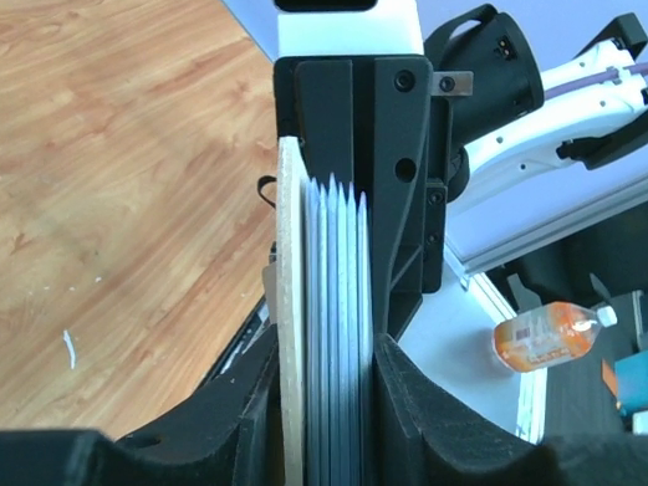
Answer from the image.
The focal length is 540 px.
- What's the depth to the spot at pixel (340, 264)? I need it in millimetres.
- About 125mm.
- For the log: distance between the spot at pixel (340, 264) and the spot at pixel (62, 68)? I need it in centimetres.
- About 55.1cm.
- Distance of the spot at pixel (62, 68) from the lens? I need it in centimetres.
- About 56.5cm.
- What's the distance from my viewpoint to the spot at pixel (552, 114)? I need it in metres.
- About 0.389m.
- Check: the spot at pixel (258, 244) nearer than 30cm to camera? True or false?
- False.
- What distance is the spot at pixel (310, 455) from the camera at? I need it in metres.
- About 0.111m.
